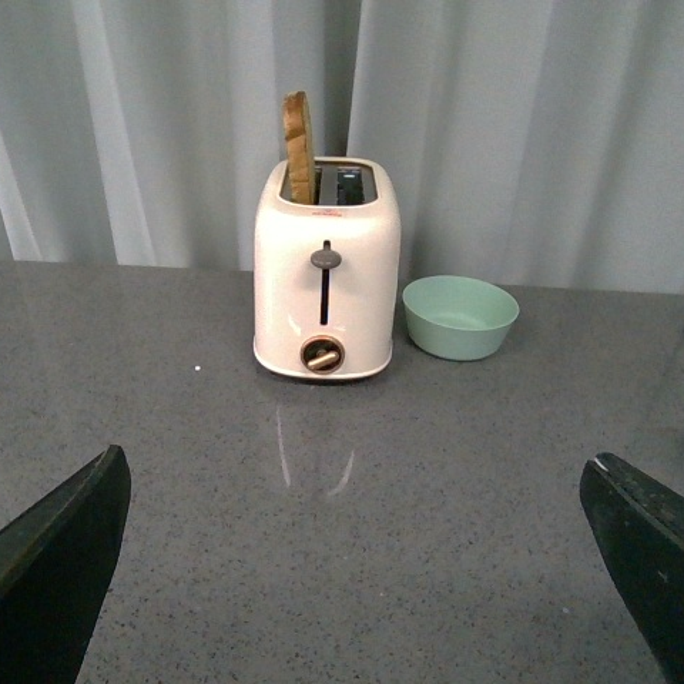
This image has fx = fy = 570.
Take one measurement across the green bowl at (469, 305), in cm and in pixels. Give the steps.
Physical span ≈ 11.2 cm
Edges: (406, 317), (516, 317)
Span in pixels = 516 - 406 = 110 px
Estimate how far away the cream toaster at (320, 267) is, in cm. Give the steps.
Physical span ≈ 12.2 cm
Edges: (254, 265), (396, 271)
Span in pixels = √((396 - 254)² + (271 - 265)²) = 142 px
Distance = focal length · physical span / span in pixels = 570 · 12.2 / 142 = 49.0 cm
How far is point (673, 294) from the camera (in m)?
0.740
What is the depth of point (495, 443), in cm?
47.6
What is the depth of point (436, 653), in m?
0.321
